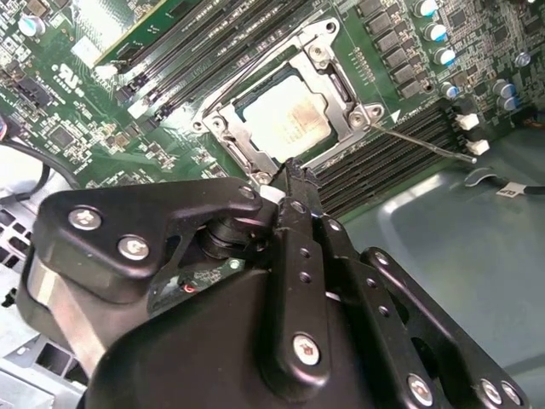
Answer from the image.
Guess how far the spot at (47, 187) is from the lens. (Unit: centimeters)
24.2cm.
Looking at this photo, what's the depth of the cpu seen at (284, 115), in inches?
7.8in.
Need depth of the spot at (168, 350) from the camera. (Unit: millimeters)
57mm.
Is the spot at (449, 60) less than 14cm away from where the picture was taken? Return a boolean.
False
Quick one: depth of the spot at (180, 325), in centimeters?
6.3cm.
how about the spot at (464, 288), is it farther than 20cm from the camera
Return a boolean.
False
